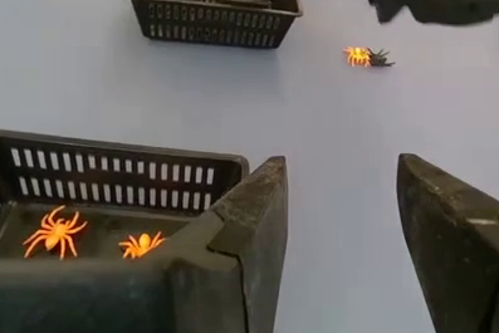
the orange spider at pixel (54,233) forward separation from the gripper tips along the gripper's axis - 102 millimeters
the orange spider at pixel (54,233) L/R of the jaws - Left
the orange spider at pixel (54,233) vertical alignment error from the tool axis, hand camera - 96 millimeters down
